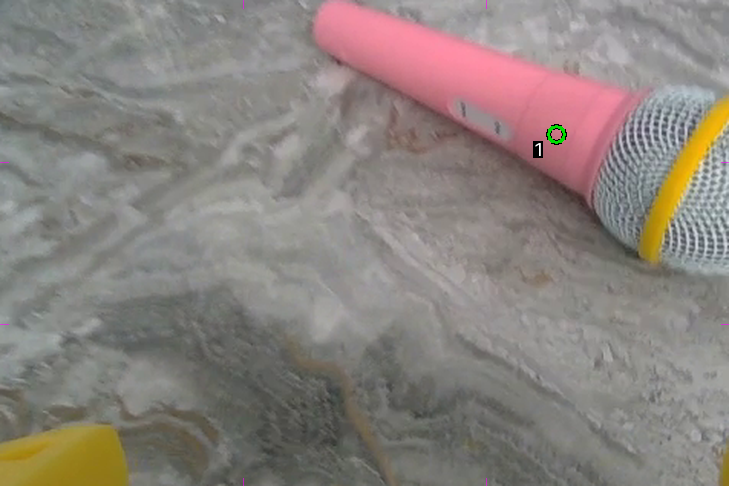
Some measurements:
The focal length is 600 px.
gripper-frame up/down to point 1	Up: 2.1 cm
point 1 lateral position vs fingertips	Right: 4.1 cm
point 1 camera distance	18.1 cm
